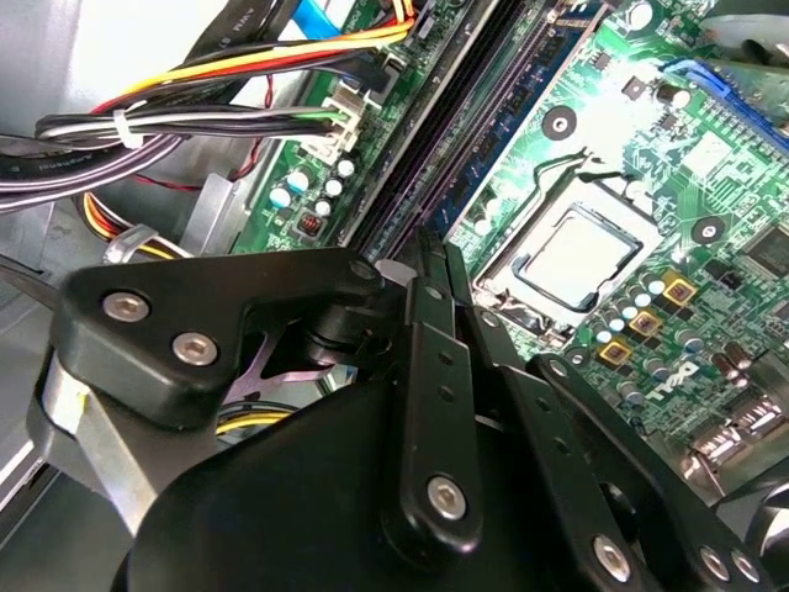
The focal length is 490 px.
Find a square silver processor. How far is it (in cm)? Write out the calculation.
Location: (582, 241)
Endpoints: (516, 309), (623, 198)
Apparent span = √((623 − 516)² + (309 − 198)²) = 154 px
Real span ≈ 6.0 cm
Depth = focal length × real span ÷ apparent span = 490 × 6.0 ÷ 154 = 19.1 cm
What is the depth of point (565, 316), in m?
0.205
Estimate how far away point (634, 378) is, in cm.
22.5
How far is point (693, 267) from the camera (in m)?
0.196
